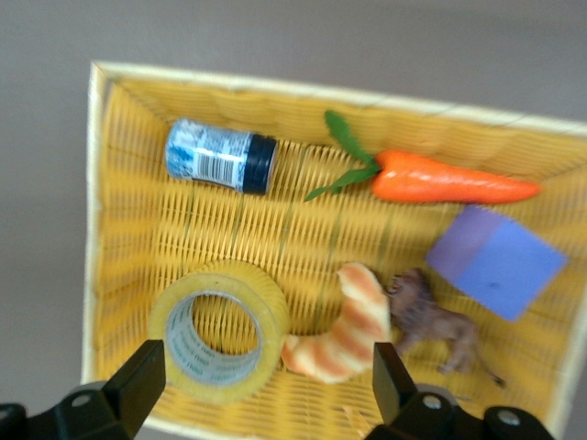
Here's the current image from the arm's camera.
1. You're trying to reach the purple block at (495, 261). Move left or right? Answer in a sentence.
Measured against the claw, the purple block at (495, 261) lies right.
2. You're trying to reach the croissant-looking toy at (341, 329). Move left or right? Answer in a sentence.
Measured against the claw, the croissant-looking toy at (341, 329) lies right.
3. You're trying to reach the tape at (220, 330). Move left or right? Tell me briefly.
Measured against the claw, the tape at (220, 330) lies left.
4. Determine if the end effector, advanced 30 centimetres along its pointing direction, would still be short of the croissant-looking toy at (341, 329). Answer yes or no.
no
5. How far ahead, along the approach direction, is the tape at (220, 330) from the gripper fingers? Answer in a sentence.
Only counting the approach direction, the tape at (220, 330) is forward of the fingertip plane by 17.3 centimetres.
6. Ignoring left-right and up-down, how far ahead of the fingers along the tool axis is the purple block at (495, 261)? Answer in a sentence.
Counting only the direction the gripper points, the purple block at (495, 261) is ahead of the jaw tips by 9.5 centimetres.
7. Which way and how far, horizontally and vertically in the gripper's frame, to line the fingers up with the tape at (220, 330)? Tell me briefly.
Go 6.0 centimetres left and 6.6 centimetres down.
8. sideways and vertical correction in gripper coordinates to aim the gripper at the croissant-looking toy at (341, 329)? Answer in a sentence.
It's 5.2 centimetres right and 5.1 centimetres down in the gripper's frame.
